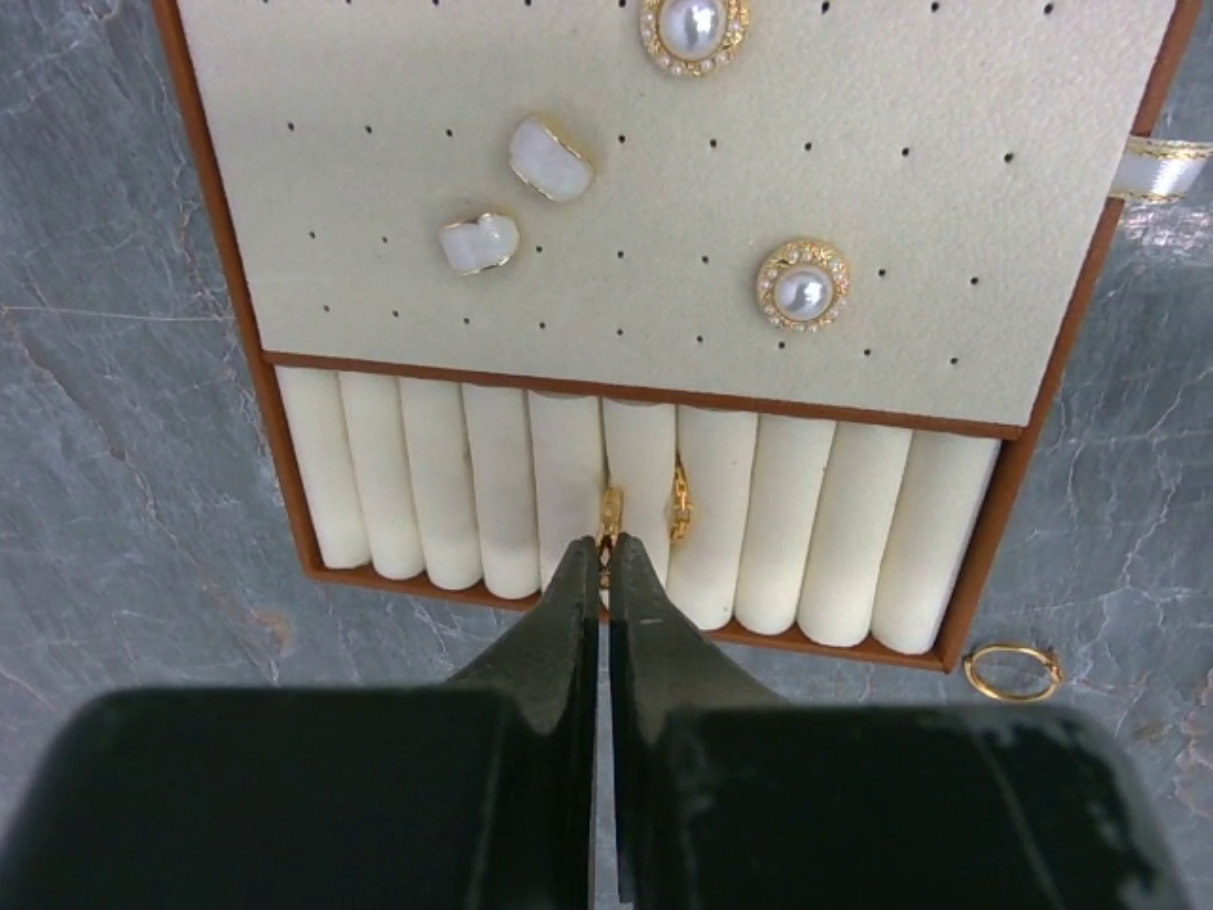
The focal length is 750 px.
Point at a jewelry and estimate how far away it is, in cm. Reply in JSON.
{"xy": [692, 36], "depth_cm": 10.6}
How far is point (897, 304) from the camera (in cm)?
12.3
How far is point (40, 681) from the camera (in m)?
0.281
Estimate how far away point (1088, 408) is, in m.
0.150
